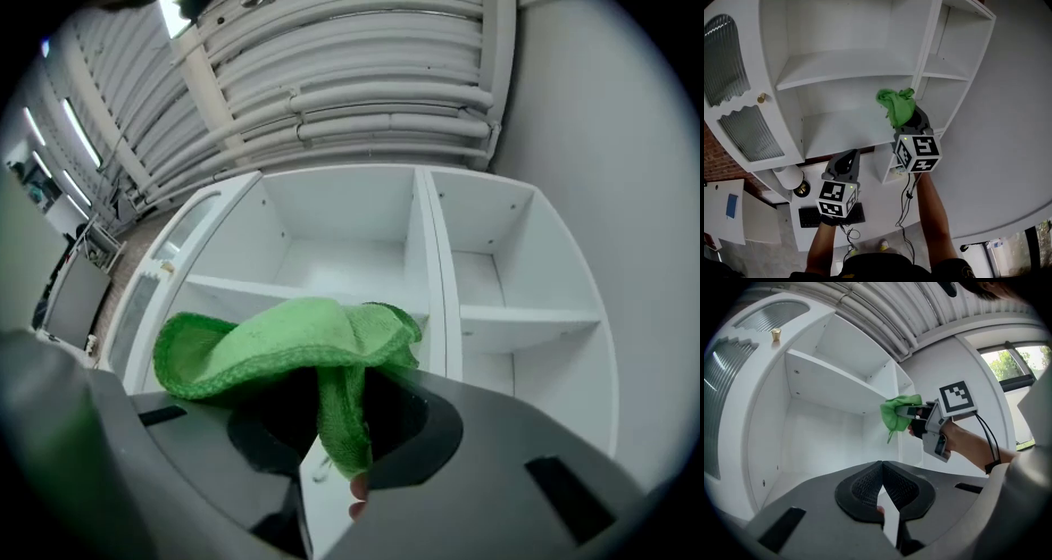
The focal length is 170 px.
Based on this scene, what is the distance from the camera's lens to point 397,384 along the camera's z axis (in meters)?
0.075

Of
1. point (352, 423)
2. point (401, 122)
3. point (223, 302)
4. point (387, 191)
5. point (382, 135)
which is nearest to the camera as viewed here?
point (352, 423)

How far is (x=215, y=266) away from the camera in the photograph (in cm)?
30.2

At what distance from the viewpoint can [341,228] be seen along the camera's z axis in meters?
0.499

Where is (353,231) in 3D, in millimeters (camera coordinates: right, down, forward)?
(12, -146, 500)

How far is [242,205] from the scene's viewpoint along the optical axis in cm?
35.1

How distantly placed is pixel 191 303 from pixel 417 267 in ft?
1.330

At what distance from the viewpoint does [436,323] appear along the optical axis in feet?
0.498

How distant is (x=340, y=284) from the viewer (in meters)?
0.468

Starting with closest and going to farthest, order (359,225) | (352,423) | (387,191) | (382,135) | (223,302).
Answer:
(352,423) < (223,302) < (387,191) < (359,225) < (382,135)

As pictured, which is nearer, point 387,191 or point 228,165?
point 387,191

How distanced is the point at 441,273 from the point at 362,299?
0.094 m

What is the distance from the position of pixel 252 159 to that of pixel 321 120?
0.597 m

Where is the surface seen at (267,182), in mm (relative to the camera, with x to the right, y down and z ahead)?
(-220, -261, 395)

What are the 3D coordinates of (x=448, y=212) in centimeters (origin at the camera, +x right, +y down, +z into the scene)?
(23.7, -16.1, 36.4)

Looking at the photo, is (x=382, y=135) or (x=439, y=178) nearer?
(x=439, y=178)

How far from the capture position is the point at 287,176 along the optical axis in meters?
0.376

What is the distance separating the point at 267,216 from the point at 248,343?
469 mm

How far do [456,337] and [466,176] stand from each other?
0.332 metres

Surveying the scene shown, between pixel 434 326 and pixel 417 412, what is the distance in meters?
0.104

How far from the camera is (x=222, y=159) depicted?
0.893 metres

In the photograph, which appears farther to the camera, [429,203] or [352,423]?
[429,203]

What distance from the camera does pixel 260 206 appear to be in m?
0.408
